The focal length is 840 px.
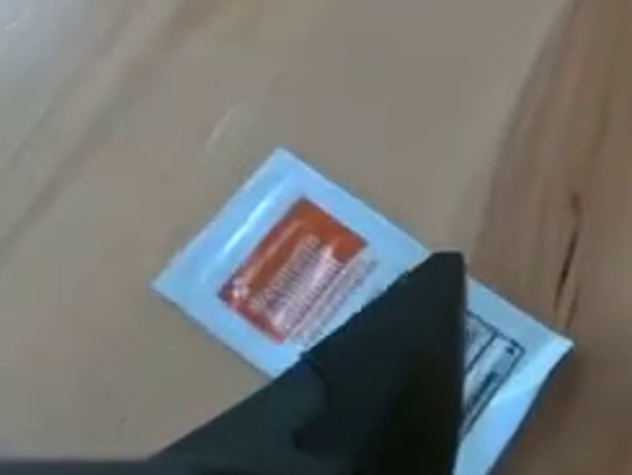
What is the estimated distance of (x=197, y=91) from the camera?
16.9cm

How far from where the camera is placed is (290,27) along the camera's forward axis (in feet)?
0.563

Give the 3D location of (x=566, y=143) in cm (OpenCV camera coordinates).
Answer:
(4.6, -1.7, 15.0)

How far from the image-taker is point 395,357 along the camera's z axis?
76mm

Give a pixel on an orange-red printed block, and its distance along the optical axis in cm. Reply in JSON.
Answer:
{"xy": [305, 277], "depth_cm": 14.8}

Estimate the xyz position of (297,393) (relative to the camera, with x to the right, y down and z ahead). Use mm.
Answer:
(-1, 12, 71)

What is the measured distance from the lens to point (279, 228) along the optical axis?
0.153 meters

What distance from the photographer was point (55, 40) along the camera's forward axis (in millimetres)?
180

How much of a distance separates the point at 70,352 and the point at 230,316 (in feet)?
0.085

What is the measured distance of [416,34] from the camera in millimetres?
166

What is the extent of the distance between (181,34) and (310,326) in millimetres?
69

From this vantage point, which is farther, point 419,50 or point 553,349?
point 419,50

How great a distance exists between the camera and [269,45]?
17.1 centimetres

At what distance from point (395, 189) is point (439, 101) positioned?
20mm

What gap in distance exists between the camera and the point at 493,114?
0.155m

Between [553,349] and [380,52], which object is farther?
[380,52]

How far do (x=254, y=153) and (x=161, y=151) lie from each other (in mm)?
17
